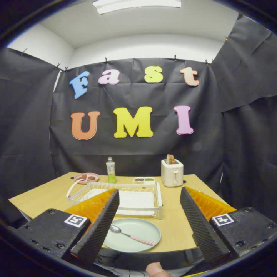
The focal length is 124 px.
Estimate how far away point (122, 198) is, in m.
0.558
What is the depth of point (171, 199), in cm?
56.1
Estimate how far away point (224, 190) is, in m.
0.928
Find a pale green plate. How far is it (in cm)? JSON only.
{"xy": [139, 231], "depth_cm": 31.1}
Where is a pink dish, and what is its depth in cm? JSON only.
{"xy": [89, 177], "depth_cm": 87.3}
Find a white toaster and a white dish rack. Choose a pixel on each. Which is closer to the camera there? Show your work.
White toaster: at (172, 172), depth: about 73.4 cm
White dish rack: at (136, 200), depth: about 54.7 cm
Comparison: 54.7 < 73.4
Answer: white dish rack
